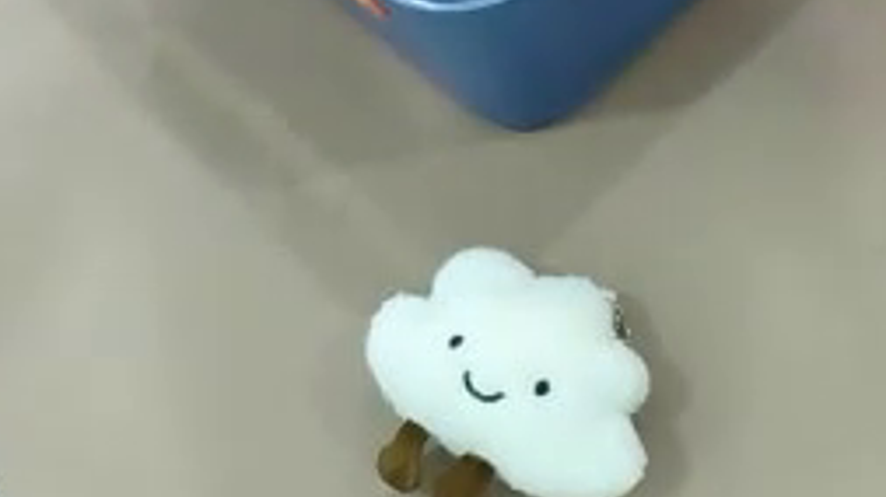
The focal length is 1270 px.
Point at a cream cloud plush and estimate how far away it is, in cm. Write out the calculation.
Position in the image: (509, 390)
Edge pixels: (370, 327), (637, 412)
Apparent size = sqrt((637 - 370)^2 + (412 - 327)^2) = 280 px
Physical size: about 9.6 cm
Depth = focal length * physical size / apparent size = 1270 * 9.6 / 280 = 43.5 cm
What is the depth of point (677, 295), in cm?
44.4
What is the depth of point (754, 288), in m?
0.44
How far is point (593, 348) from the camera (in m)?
0.41
